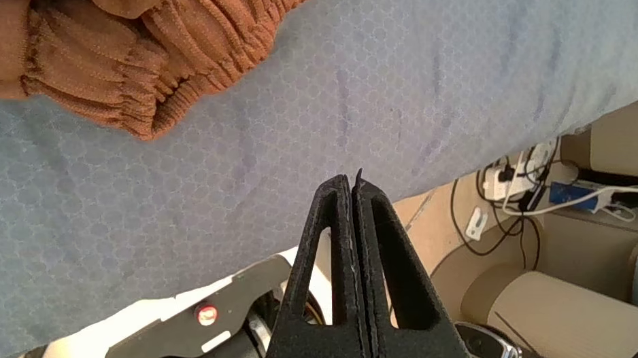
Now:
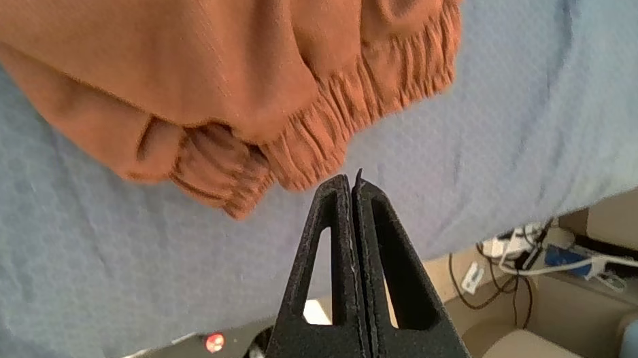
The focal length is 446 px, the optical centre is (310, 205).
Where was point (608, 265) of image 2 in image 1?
[615, 195]
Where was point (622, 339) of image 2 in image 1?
[634, 268]
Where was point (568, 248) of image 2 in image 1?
[572, 183]
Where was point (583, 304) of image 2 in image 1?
[592, 238]
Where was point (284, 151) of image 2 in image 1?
[176, 23]
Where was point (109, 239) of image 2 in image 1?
out of view
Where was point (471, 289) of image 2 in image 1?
[475, 236]
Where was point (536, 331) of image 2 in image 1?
[546, 271]
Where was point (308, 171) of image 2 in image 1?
[221, 57]
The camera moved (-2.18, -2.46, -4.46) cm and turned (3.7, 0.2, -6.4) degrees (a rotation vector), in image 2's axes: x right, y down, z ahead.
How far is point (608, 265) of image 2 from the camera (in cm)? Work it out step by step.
Match in image 1: (615, 195)
Lens distortion: small
Without the rotation = (615, 195) rotated by (-3.7, -0.2, 6.4) degrees = (611, 258)
Parallax in y = 258 - 265 = -7 px, too small to triangulate
Estimated depth ~ 131.8 cm
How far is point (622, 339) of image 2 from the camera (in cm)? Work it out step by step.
Match in image 1: (634, 268)
Lens distortion: small
Without the rotation = (634, 268) rotated by (-3.7, -0.2, 6.4) degrees = (625, 334)
Parallax in y = 334 - 339 = -5 px, too small to triangulate
Estimated depth ~ 115.4 cm
